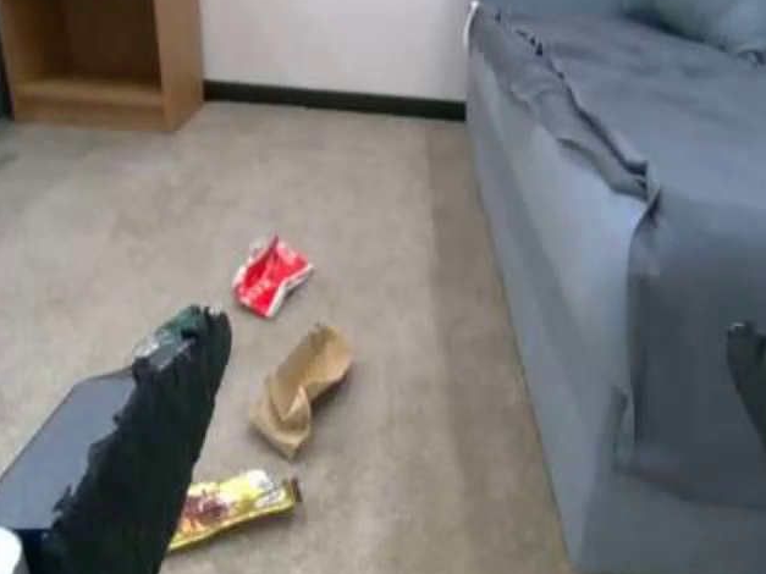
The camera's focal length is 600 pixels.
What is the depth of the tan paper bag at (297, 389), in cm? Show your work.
Physical size ~ 16.0 cm
Opposite edges: (267, 440), (333, 330)
Size in the image = sqrt((333 - 267)**2 + (440 - 330)**2) = 128 px
Depth = focal length * physical size / size in the image = 600 * 16.0 / 128 = 75.0 cm
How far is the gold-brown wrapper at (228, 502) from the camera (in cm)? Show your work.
Physical size ~ 5.3 cm
Opposite edges: (221, 479), (236, 525)
Size in the image = sqrt((236 - 221)**2 + (525 - 479)**2) = 48 px
Depth = focal length * physical size / size in the image = 600 * 5.3 / 48 = 66.2 cm
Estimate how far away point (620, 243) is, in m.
0.461
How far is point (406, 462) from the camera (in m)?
0.717
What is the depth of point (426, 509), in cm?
66.3
